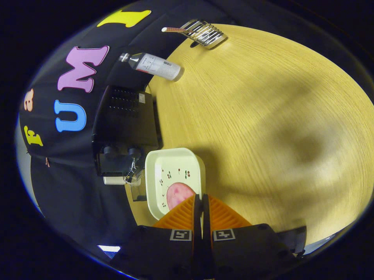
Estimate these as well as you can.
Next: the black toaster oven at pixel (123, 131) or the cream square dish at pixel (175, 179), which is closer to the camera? the cream square dish
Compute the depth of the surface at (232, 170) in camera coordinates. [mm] about 177 millimetres
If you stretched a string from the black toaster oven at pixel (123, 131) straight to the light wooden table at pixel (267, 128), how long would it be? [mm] about 301 millimetres
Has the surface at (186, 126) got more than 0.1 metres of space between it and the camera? yes
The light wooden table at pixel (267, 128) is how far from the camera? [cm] about 13.8 centimetres
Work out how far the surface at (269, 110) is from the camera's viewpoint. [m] about 0.136 metres
